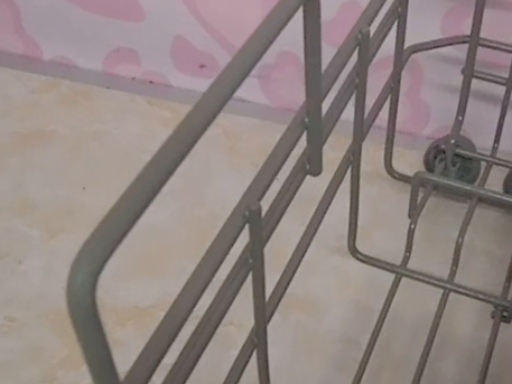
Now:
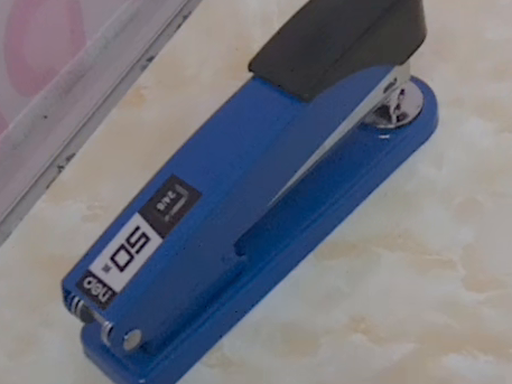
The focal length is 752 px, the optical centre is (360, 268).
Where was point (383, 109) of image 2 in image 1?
out of view
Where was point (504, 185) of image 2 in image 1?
out of view
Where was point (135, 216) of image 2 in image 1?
out of view
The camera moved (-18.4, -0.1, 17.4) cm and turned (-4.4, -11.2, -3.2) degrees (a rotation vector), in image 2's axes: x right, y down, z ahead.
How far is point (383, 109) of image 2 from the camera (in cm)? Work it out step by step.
Same point in image 1: out of view, so can't triangulate
Depth ≈ 27.2 cm
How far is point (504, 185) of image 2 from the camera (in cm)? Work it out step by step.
Same point in image 1: out of view, so can't triangulate
Depth ≈ 26.6 cm
